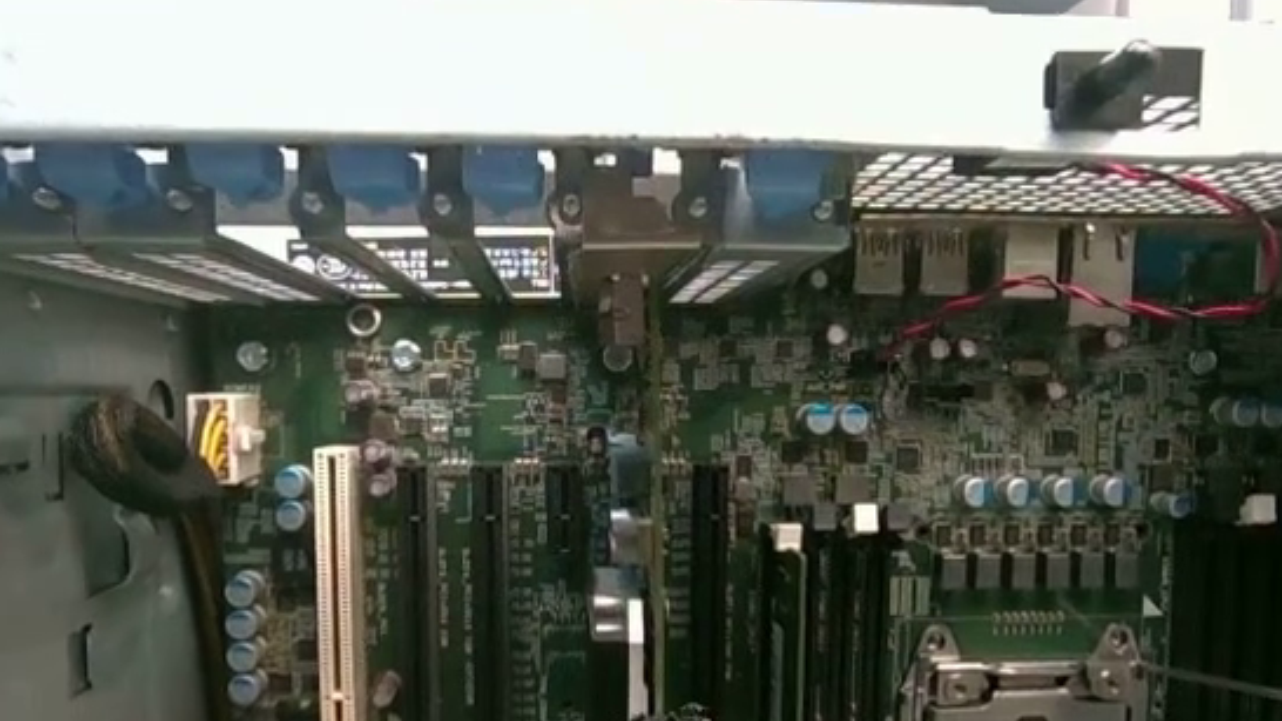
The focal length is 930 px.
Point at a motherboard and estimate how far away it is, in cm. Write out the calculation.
Location: (529, 524)
Edges: (226, 554), (1172, 567)
Size in pixels = √((1172 - 226)² + (567 - 554)²) = 946 px
True size ≈ 27.4 cm
Distance = focal length · true size / size in pixels = 930 · 27.4 / 946 = 26.9 cm
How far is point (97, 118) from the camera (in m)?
0.105
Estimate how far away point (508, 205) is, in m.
0.143
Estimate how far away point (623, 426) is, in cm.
26.0
